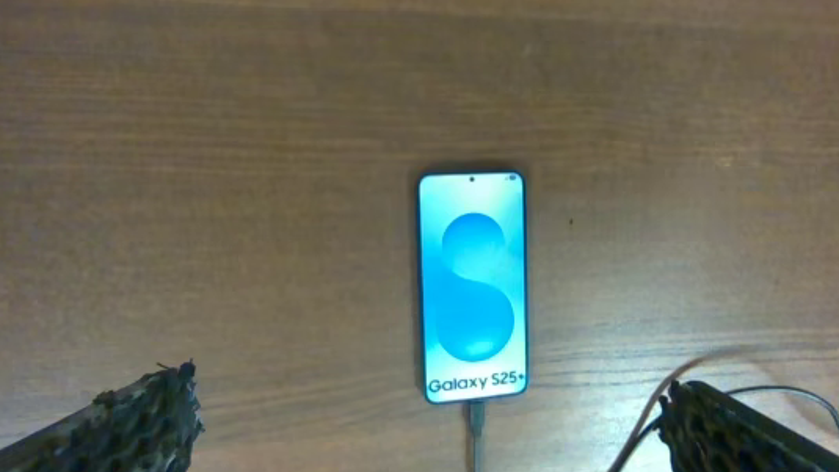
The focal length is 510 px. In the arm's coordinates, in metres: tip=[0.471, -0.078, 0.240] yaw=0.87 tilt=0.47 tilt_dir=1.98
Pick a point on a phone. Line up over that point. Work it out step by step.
Phone: at (472, 204)
Spot straight below the gripper: (355, 260)
Error right in the image ≈ 0.076 m
Error up in the image ≈ 0.038 m
Image right, in the arm's axes = (cos(yaw), sin(yaw)) = (cos(0.87), sin(0.87)) = (0.645, 0.764)
Image up, in the arm's axes = (-sin(yaw), cos(yaw)) = (-0.764, 0.645)
Move = error right * image right + error up * image up = 0.076 * (0.645, 0.764) + 0.038 * (-0.764, 0.645) = (0.020, 0.083) m
New position = tip + move = (0.471, -0.078) + (0.020, 0.083) = (0.491, 0.005) m
Distance to move = sqrt(0.020^2 + 0.083^2) = 0.085 m
Lined up before the move (within 0.02 m)? 0.085 >= 0.02, so no
